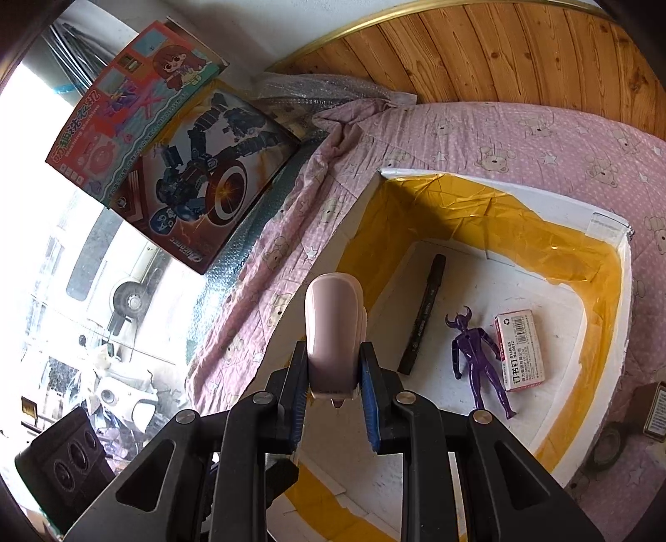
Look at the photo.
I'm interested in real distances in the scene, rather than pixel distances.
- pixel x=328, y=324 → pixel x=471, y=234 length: 19.1 centimeters
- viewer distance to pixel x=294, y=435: 7.1 centimeters
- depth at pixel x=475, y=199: 17.4 centimeters
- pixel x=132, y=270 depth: 343.6 centimeters
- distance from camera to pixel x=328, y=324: 10.5 centimeters
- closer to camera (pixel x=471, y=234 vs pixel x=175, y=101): pixel x=471, y=234
